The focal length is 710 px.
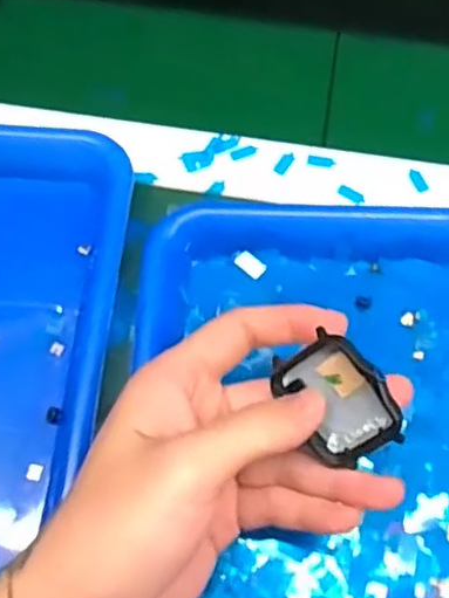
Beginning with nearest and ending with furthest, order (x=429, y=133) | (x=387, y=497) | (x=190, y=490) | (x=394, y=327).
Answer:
(x=190, y=490), (x=387, y=497), (x=394, y=327), (x=429, y=133)

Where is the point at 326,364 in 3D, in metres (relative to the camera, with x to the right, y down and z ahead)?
(0.038, 0.024, 0.264)

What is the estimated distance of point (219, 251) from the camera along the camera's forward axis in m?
0.373

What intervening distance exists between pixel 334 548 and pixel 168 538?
113 millimetres

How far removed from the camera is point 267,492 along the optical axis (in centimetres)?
28.0

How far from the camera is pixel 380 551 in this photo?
1.037ft

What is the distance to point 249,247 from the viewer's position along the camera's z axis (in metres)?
0.369

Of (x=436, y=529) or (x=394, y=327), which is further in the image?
(x=394, y=327)

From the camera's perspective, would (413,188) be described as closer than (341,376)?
No

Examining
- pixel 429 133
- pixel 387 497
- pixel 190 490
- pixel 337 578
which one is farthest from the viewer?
pixel 429 133

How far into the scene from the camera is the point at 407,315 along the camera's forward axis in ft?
1.171

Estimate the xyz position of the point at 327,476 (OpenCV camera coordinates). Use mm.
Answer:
(39, 66, 270)

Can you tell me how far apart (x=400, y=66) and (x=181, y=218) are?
0.740 meters

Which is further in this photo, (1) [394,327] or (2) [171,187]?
(2) [171,187]

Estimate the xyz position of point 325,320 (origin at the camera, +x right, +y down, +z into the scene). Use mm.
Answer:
(40, 8, 283)

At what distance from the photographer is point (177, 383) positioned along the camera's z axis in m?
0.263

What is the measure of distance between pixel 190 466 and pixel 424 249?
0.614ft

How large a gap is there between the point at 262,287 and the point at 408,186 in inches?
4.14

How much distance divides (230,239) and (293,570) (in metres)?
0.158

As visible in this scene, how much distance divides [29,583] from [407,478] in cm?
16.9

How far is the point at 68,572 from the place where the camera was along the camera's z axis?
233 mm

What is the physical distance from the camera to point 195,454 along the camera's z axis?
231 mm

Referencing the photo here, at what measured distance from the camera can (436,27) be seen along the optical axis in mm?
963
